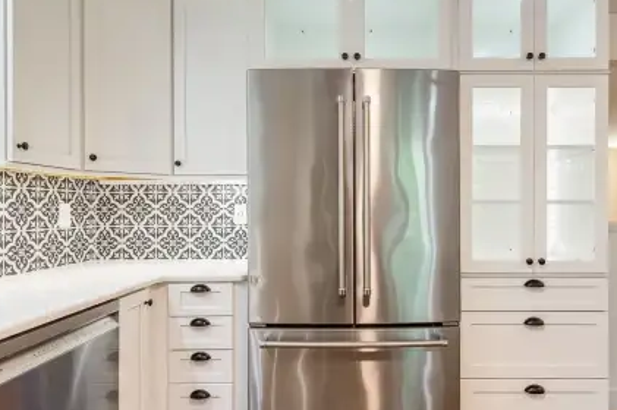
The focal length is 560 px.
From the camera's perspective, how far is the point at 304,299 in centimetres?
243

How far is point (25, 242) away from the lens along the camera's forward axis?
268 centimetres

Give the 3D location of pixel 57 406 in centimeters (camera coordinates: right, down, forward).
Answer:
(-77, 62, 182)

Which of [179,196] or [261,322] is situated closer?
[261,322]

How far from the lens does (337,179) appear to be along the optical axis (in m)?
2.40

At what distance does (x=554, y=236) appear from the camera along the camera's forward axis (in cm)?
252

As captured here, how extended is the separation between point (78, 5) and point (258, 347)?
5.59 ft

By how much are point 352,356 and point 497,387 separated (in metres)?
0.71

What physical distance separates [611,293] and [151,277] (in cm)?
259

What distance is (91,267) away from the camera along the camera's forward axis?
298 centimetres

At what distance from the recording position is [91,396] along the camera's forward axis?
2.03 meters

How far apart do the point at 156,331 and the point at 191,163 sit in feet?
2.82

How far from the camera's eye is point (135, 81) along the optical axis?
9.25 feet

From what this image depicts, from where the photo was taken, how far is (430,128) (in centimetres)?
239

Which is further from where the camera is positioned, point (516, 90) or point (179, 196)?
point (179, 196)

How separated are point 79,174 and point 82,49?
573mm

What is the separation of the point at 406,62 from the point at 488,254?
96cm

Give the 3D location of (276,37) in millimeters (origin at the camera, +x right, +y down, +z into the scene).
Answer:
(-144, -774, 2608)

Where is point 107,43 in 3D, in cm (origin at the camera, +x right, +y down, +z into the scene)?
(-93, -75, 271)

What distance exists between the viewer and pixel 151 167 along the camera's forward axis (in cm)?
288

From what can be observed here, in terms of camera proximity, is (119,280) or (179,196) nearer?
(119,280)
